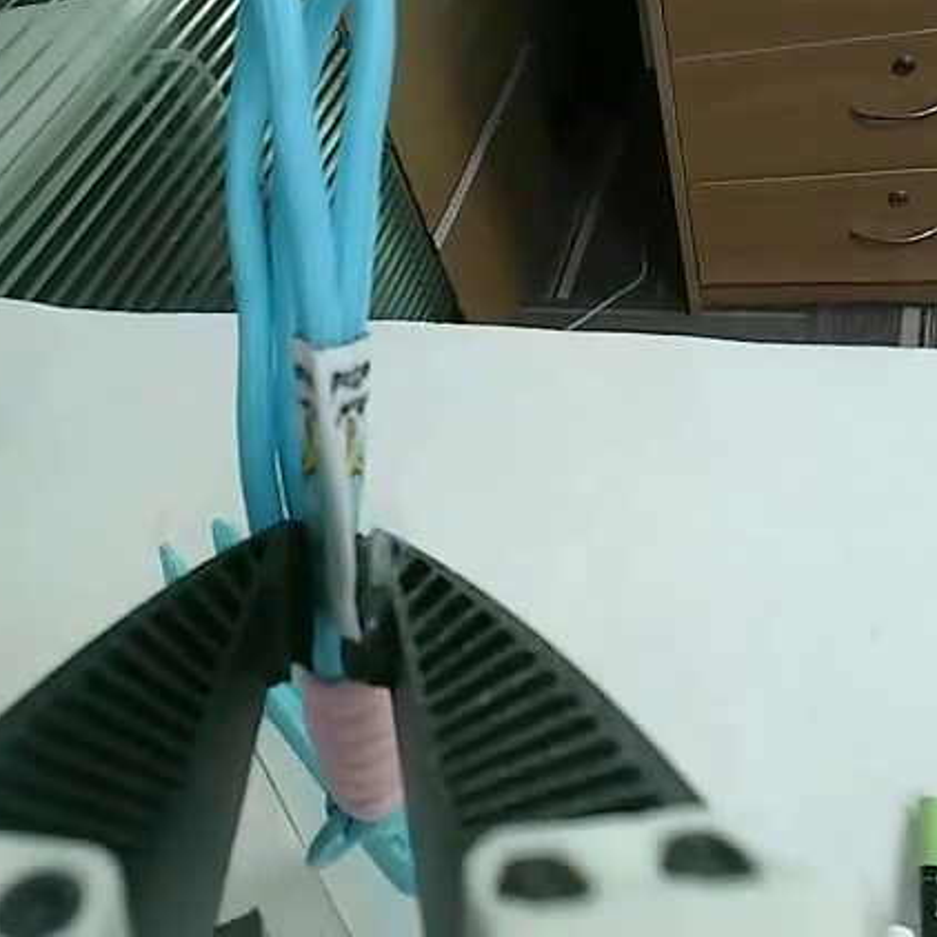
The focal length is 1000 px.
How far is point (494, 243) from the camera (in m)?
1.669
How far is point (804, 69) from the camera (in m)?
1.255
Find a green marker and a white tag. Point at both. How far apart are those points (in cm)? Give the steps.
Green marker: at (935, 820), depth ~ 34.5 cm
White tag: at (334, 376), depth ~ 12.6 cm
Gap across the image ~ 24.6 cm
Depth gap = 34.5 - 12.6 = 21.9 cm
Total distance = sqrt(gap across the image**2 + depth gap**2) = sqrt(24.6**2 + 21.9**2) = 32.9 cm
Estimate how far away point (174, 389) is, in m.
0.660
